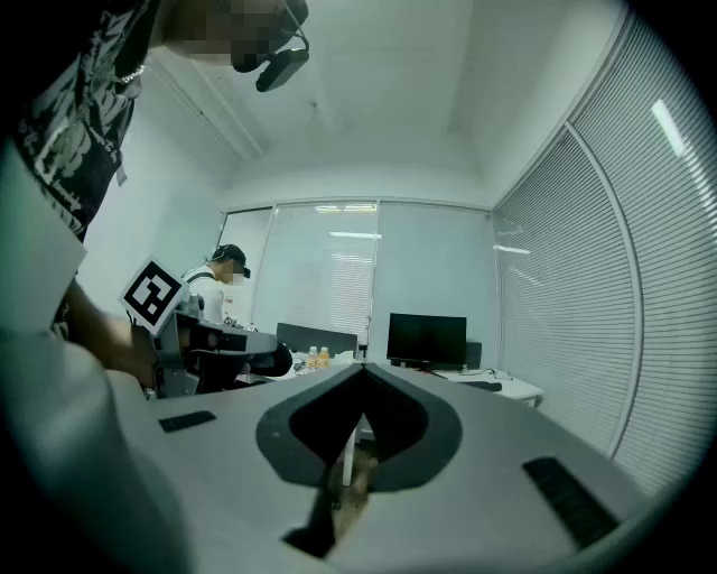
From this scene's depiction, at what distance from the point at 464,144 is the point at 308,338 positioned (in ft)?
10.147

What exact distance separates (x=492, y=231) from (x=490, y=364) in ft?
4.398

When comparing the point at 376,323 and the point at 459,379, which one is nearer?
the point at 459,379

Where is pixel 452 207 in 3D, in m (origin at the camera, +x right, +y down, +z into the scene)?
(0.961, -0.796, 1.595)

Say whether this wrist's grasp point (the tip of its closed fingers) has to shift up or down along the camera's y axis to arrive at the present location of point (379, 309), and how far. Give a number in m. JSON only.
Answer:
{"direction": "down", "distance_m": 0.194}

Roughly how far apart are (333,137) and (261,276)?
2161 mm

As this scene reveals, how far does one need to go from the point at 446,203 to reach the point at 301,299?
1796mm

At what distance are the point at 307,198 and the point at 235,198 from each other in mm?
1282

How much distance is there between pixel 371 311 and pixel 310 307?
1.919 feet

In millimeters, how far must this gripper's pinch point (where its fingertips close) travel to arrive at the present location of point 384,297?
1428

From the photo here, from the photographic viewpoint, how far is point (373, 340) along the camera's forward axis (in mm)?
1458

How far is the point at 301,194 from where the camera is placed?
6.039 ft

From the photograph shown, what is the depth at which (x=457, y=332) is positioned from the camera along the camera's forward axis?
1203 mm

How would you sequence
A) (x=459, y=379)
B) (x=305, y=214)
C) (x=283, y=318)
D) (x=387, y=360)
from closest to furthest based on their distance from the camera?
(x=459, y=379) < (x=387, y=360) < (x=283, y=318) < (x=305, y=214)

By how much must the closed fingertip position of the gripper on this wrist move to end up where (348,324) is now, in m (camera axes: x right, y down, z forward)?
(-0.111, 0.330, 1.403)

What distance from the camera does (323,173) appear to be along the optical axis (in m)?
1.862

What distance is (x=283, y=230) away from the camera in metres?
1.796

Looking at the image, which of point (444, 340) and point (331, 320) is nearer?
point (444, 340)

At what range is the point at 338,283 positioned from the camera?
1.597m

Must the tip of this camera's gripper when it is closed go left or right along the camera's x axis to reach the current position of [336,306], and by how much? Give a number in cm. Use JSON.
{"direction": "left", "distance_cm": 22.9}

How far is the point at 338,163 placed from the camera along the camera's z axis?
6.110 ft

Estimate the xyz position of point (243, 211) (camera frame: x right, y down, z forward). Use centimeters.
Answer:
(-164.3, -99.0, 196.6)

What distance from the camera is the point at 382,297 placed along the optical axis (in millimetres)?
1519

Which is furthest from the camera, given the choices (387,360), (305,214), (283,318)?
(305,214)

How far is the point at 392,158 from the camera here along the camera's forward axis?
1782 mm

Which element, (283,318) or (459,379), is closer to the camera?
(459,379)

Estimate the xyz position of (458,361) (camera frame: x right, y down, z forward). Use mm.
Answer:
(759, 620, 1149)
